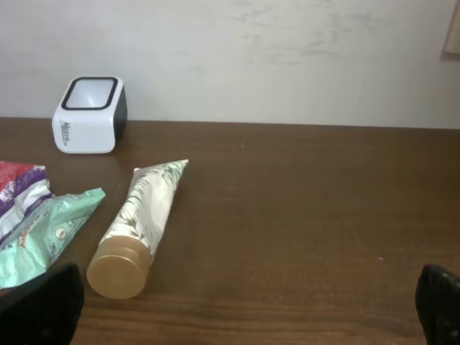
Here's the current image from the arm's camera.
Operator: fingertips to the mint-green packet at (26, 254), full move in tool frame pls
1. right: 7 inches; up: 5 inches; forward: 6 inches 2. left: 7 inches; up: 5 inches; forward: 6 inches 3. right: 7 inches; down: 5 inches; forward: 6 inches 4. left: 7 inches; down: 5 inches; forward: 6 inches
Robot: 4. left: 7 inches; down: 5 inches; forward: 6 inches
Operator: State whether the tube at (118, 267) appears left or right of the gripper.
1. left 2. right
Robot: 1. left
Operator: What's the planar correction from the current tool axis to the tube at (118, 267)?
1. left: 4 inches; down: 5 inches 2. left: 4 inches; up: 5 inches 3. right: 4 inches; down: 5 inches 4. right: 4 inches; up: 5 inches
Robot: 1. left: 4 inches; down: 5 inches
